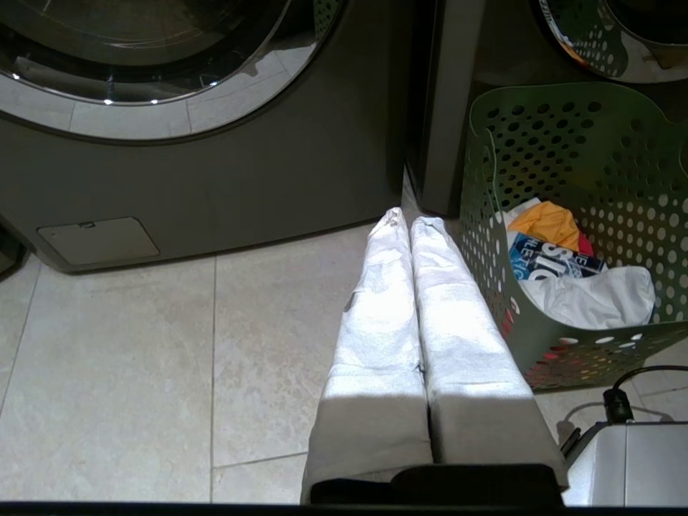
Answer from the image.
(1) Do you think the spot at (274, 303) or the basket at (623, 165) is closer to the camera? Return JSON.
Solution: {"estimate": "basket at (623, 165)"}
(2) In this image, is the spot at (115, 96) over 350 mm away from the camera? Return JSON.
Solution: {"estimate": true}
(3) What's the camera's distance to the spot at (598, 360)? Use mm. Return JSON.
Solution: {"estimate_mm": 579}
